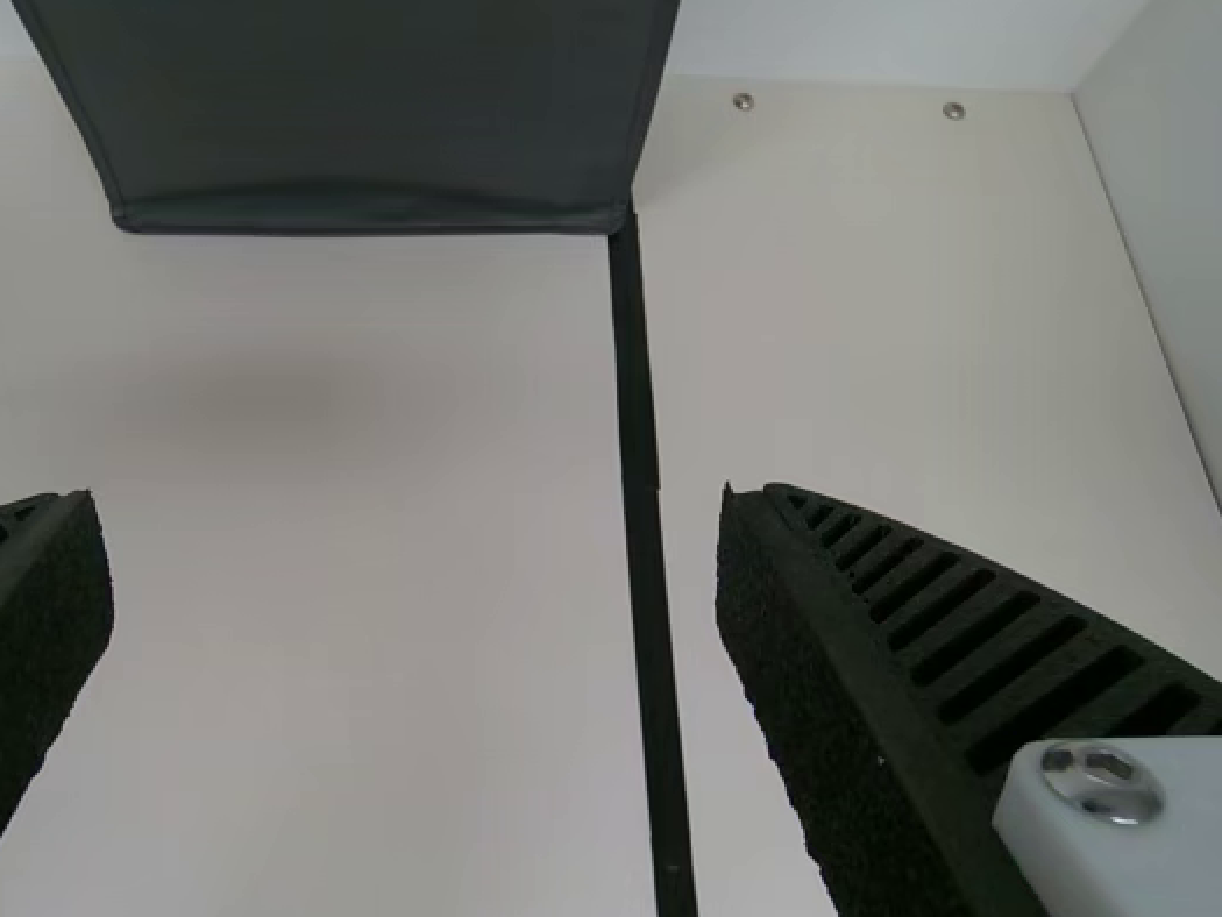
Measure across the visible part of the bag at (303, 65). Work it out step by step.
Physical span ≈ 28.9 cm
Edge pixels: (47, 65), (662, 65)
Apparent span = 662 - 47 = 615 px
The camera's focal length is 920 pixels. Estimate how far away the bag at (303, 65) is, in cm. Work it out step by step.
Distance = focal length * physical span / apparent span = 920 * 28.9 / 615 = 43.2 cm
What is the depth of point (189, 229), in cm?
52.0
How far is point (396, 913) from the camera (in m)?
0.382
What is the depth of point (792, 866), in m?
0.397
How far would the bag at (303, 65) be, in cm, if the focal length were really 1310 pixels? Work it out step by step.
Distance = focal length * physical span / apparent span = 1310 * 28.9 / 615 = 61.6 cm
